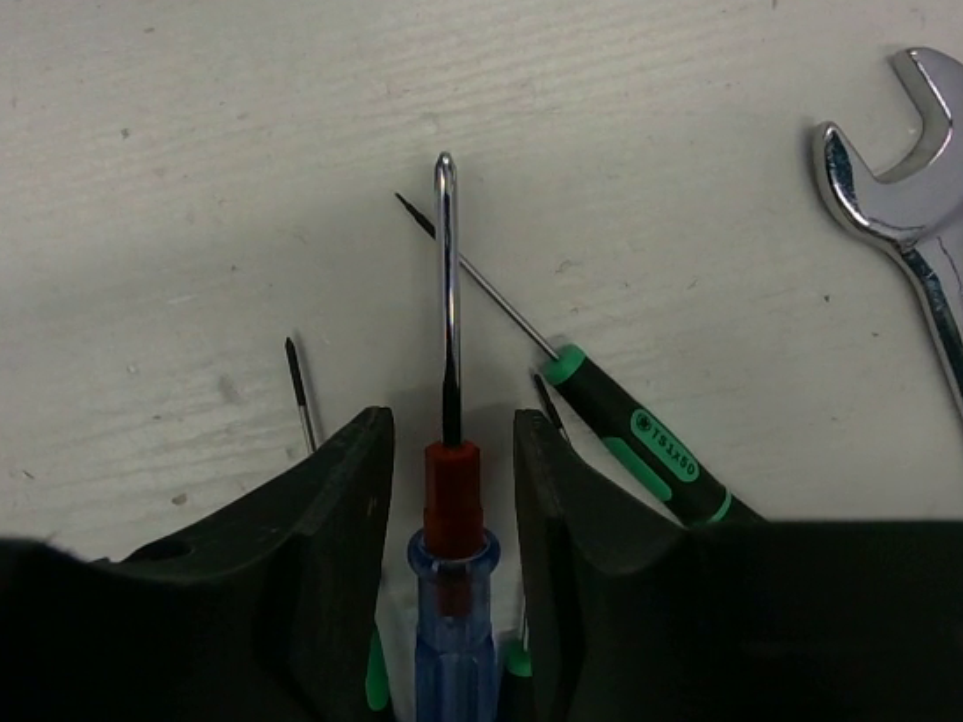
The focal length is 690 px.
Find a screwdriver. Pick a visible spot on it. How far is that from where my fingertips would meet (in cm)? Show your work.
Where the fingertips would meet: pixel (450, 424), depth ≈ 14.9 cm
Screwdriver: pixel (651, 452), depth ≈ 14.9 cm
Ahead = object depth − fingertip depth = 14.9 − 14.9 = 0.0 cm
Right of the fingertips ≈ 4.4 cm
Down from the fingertips ≈ 0.6 cm
Straight-line distance = √(ahead² + right² + down²) = √(0.0² + 4.4² + 0.6²) = 4.4 cm
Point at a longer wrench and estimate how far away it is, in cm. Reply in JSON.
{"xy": [919, 211], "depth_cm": 14.8}
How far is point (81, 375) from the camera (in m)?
0.146
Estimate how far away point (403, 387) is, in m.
0.152
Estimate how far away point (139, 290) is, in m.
0.143
